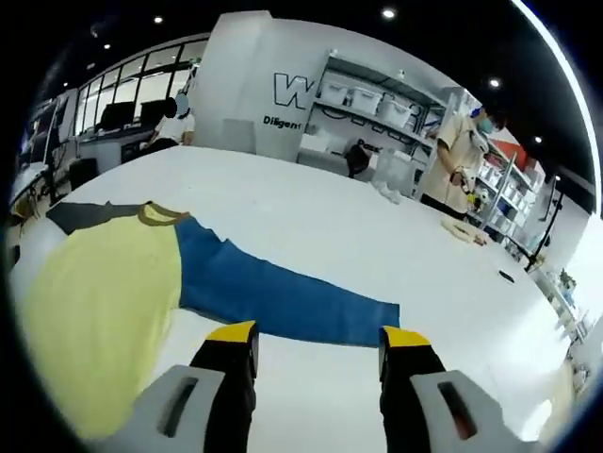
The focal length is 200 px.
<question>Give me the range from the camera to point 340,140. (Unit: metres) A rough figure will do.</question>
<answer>~2.1 metres</answer>
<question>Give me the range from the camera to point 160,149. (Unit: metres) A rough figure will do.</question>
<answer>~1.4 metres</answer>
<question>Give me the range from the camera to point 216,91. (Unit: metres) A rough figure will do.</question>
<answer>~1.8 metres</answer>
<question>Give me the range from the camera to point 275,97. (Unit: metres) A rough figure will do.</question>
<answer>~2.1 metres</answer>
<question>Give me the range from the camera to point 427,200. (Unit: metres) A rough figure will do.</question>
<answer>~1.1 metres</answer>
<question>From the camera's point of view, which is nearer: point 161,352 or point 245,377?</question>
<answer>Point 245,377</answer>
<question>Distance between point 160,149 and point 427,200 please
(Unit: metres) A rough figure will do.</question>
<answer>~2.4 metres</answer>
